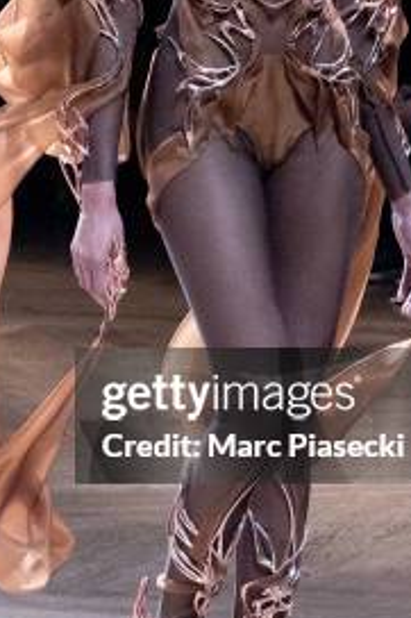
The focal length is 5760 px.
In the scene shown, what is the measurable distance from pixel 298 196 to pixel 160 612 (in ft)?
1.85

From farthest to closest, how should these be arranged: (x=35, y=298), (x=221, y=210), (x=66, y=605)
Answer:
(x=35, y=298)
(x=66, y=605)
(x=221, y=210)

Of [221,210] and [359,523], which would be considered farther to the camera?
[359,523]

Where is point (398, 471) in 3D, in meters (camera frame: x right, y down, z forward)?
(0.36, 0.30, 10.79)

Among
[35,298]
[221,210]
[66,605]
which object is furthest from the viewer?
[35,298]

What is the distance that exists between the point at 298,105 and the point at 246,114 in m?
0.07

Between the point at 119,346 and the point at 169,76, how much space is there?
6.86m

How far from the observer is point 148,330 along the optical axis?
13895 mm

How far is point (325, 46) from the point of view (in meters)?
6.64

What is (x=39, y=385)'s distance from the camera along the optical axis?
1240 cm

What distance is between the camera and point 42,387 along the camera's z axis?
12.4 m

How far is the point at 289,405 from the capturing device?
645 cm

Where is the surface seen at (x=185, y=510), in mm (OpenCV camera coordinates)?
(-24, 231, 6639)

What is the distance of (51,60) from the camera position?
22.4 feet

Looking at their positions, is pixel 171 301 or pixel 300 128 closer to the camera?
pixel 300 128

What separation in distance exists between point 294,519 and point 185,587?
161 mm

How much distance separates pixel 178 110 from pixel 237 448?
1.28 feet

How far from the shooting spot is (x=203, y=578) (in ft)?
21.9

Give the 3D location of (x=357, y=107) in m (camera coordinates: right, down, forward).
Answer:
(0.18, -0.23, 6.70)

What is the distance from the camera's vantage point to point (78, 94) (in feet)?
21.7

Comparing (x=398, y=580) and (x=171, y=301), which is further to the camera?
(x=171, y=301)

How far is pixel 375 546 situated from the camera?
956 cm
